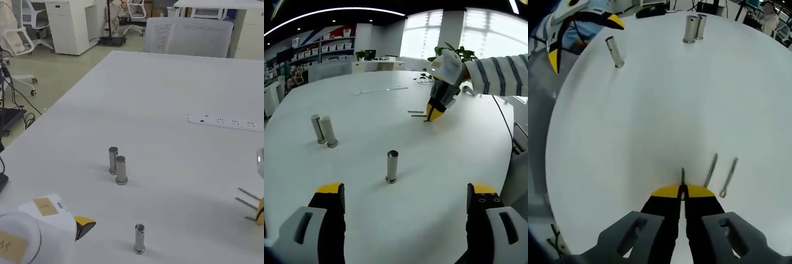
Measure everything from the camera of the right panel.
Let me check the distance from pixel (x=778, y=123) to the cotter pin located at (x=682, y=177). 0.189 metres
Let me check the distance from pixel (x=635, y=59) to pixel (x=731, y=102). 0.177 metres
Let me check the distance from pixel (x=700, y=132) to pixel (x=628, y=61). 0.176 metres
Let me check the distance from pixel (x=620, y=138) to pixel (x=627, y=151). 0.019 metres
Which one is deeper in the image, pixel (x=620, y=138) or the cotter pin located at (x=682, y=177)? pixel (x=620, y=138)
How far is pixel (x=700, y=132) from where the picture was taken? 0.132 metres
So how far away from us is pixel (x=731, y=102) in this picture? 0.140 metres
